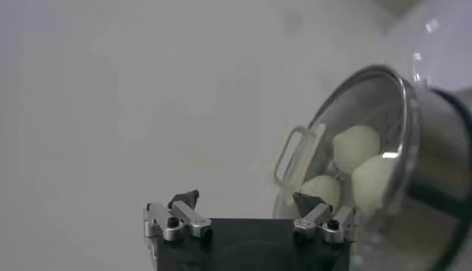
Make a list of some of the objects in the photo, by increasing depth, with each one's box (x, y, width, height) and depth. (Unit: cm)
white round ball: [333, 125, 48, 49], 37.3 cm
white round ball: [300, 175, 41, 33], 40.1 cm

